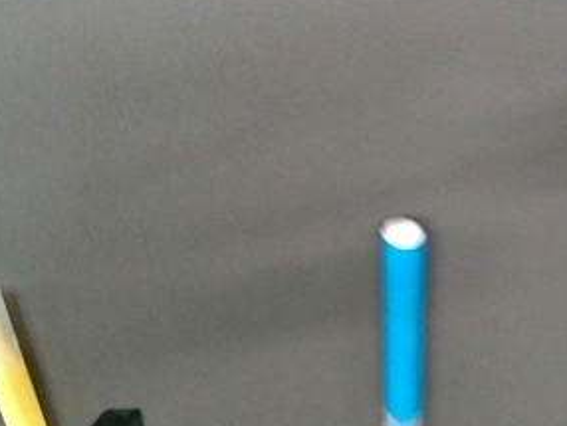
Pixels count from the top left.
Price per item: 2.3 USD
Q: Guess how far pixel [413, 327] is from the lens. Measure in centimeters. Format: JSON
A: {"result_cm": 31.0}
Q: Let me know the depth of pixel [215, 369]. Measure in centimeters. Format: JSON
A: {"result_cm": 34.8}
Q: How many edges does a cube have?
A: Twelve edges
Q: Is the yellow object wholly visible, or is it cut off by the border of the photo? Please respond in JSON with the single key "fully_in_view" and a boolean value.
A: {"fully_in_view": false}
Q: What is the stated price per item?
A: The stated price per item is 2.3 USD.
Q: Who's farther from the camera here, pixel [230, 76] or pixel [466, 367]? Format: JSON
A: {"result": "pixel [466, 367]"}
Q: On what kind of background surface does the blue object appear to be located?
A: The blue object appears to be on a plain grey surface.
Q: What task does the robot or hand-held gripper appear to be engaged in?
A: The gripper appears to be positioned near some coloured objects, possibly in order to pick one up.
